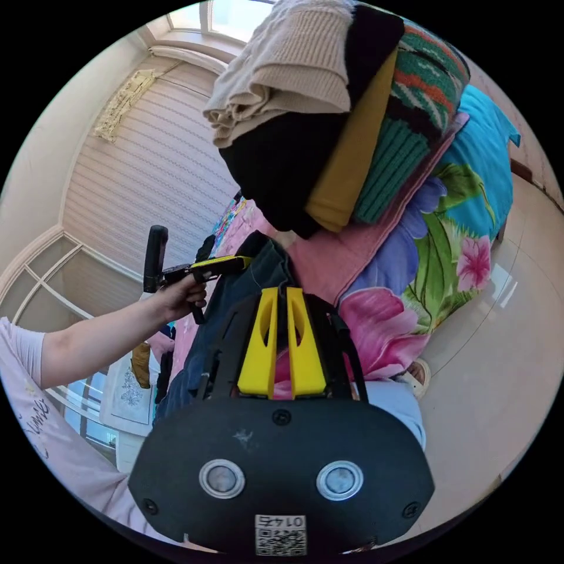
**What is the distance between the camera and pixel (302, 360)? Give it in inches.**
2.7 inches.

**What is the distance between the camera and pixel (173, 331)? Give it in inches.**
36.7 inches.

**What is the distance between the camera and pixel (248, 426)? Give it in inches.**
1.6 inches.

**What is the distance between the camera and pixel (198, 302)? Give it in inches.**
11.9 inches.

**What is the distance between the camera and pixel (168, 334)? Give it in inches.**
36.1 inches.

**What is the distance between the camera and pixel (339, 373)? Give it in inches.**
2.4 inches.

